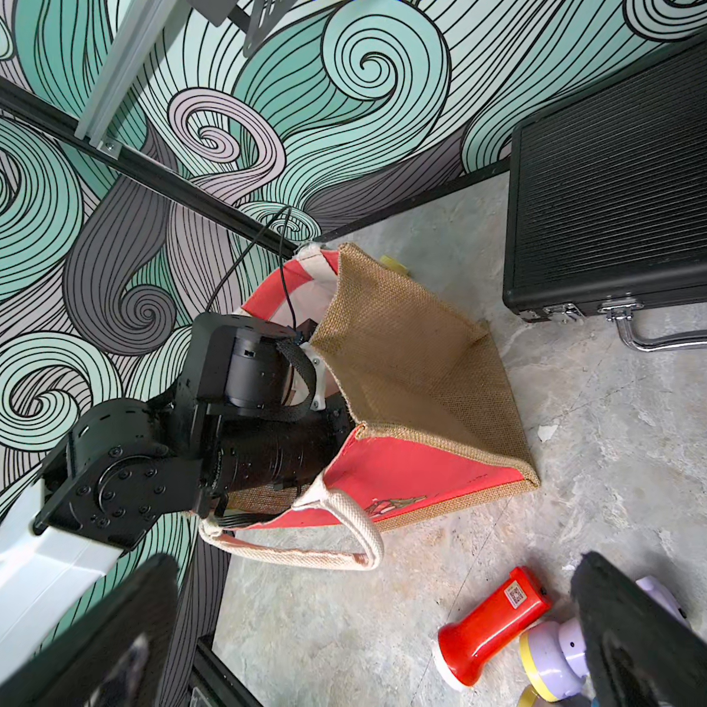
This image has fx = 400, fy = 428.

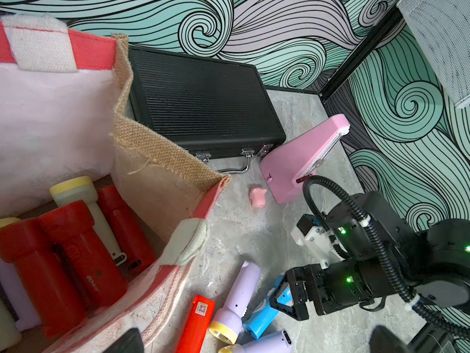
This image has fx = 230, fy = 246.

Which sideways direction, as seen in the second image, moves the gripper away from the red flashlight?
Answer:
Right
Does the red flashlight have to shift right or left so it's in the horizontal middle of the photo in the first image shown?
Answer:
Left
